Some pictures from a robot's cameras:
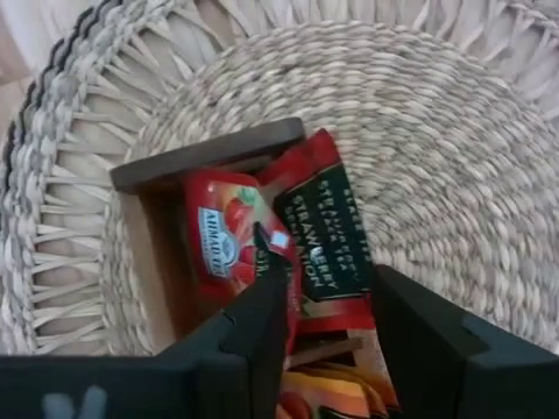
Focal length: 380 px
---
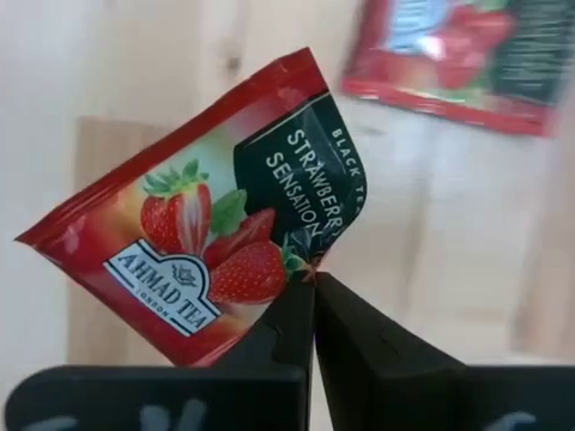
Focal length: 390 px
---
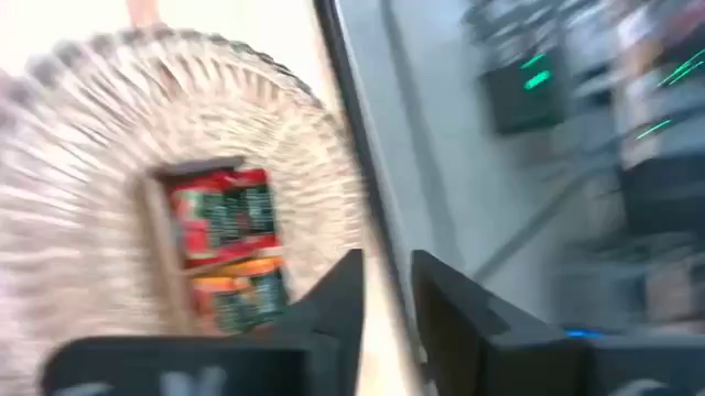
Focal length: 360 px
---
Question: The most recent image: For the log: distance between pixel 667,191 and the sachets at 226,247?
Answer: I get 143.0 inches.

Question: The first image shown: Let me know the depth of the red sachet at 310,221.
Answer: Roughly 5.0 inches.

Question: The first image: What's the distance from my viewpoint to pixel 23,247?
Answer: Its depth is about 7.7 inches.

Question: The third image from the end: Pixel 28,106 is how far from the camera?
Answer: Roughly 8.0 inches.

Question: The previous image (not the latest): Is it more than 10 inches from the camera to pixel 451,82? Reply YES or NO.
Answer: NO

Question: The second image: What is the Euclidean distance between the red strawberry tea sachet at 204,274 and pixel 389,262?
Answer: Just about 3.1 inches.

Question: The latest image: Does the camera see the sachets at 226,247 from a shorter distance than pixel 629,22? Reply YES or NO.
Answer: YES

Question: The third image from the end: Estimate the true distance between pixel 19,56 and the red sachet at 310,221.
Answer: It's about 7.6 inches.

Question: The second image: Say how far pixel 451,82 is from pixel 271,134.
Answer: It comes to 3.1 inches.

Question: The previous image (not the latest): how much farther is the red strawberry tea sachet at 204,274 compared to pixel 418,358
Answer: Looks like 1.4 inches.

